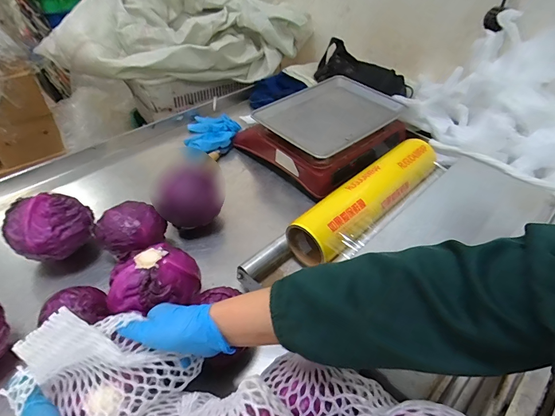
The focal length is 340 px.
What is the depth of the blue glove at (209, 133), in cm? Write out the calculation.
Endpoints: (188, 131), (241, 128)
True size ≈ 14.3 cm
Size in the image = sqrt((241 - 188)^2 + (131 - 128)^2) = 53 px
Distance from the camera = focal length * true size / size in the image = 340 * 14.3 / 53 = 91.7 cm
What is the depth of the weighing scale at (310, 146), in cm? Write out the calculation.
Endpoints: (235, 146), (403, 106)
True size ≈ 44.8 cm
Size in the image = sqrt((403 - 235)^2 + (146 - 106)^2) = 173 px
Distance from the camera = focal length * true size / size in the image = 340 * 44.8 / 173 = 88.0 cm
